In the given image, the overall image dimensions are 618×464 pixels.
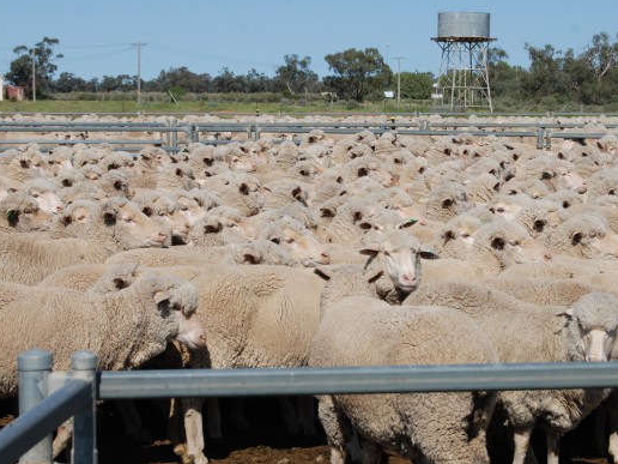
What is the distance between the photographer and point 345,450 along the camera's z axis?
30.7ft

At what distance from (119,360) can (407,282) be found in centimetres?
181

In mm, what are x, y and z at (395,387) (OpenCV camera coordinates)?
(197, 353, 3892)

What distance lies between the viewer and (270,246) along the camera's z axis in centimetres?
1293

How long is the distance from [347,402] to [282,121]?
3437 centimetres

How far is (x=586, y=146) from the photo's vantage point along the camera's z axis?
3025 cm

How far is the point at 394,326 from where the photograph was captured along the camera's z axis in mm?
8138

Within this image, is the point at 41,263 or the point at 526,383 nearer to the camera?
the point at 526,383

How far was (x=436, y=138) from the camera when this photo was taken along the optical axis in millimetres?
37856

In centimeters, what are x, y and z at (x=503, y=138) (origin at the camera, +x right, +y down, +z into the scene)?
(436, -209, 3848)

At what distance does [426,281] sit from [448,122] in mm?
28605

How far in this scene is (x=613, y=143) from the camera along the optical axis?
29.7 metres

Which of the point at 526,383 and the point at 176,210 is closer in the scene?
the point at 526,383

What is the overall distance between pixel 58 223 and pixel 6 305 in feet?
20.6

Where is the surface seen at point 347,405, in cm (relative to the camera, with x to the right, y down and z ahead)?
(19, 85, 840)

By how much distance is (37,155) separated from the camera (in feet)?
77.9

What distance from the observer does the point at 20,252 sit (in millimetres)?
13683

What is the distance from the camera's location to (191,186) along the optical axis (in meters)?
21.7

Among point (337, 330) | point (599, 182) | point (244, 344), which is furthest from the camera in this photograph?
point (599, 182)

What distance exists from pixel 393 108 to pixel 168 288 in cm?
6876

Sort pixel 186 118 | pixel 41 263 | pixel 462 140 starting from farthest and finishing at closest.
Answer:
1. pixel 186 118
2. pixel 462 140
3. pixel 41 263

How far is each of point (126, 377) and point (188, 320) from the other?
6.62m
